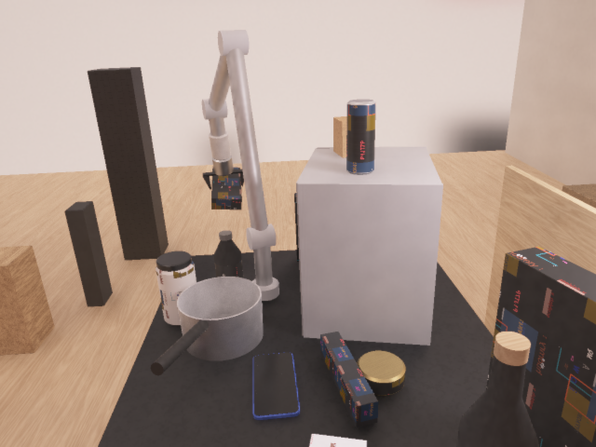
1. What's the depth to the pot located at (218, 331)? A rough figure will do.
Around 86 centimetres.
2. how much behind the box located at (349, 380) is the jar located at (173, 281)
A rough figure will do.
About 20 centimetres further away.
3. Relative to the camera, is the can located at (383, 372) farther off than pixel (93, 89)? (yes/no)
no
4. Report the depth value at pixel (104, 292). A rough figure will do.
Close to 251 centimetres.
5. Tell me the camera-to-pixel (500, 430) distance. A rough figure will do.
Looks like 44 centimetres.
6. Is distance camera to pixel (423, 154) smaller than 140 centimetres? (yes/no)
yes
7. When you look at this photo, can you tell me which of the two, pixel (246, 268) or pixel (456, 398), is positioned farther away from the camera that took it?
Pixel (246, 268) is farther.
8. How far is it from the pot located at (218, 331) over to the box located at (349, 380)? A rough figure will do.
It comes to 26 centimetres.
